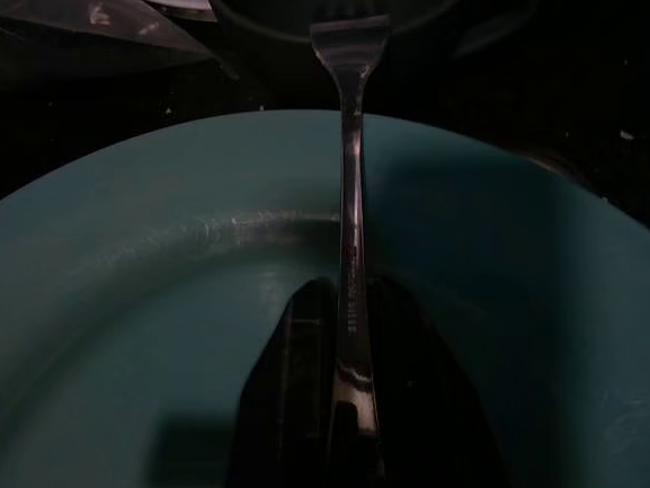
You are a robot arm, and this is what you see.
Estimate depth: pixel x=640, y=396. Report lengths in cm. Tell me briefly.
The z-distance from the camera to pixel x=640, y=396 is 9.7 cm.
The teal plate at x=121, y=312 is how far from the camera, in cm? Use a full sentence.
The scene depth at the teal plate at x=121, y=312 is 12.2 cm.
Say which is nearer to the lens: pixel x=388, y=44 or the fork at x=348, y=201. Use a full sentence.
Between the fork at x=348, y=201 and pixel x=388, y=44, the nearer to the camera turns out to be the fork at x=348, y=201.
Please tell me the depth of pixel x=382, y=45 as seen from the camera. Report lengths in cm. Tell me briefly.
Pixel x=382, y=45 appears at a camera distance of 12.6 cm.
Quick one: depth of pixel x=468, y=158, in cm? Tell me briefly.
Pixel x=468, y=158 is at a depth of 11.2 cm.
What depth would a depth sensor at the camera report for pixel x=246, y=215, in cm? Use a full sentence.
From the viewpoint of this photo, pixel x=246, y=215 is 12.2 cm away.
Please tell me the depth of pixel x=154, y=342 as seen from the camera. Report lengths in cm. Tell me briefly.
Pixel x=154, y=342 appears at a camera distance of 12.2 cm.
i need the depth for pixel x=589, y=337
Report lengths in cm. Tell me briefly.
The distance between the lens and pixel x=589, y=337 is 10.5 cm.
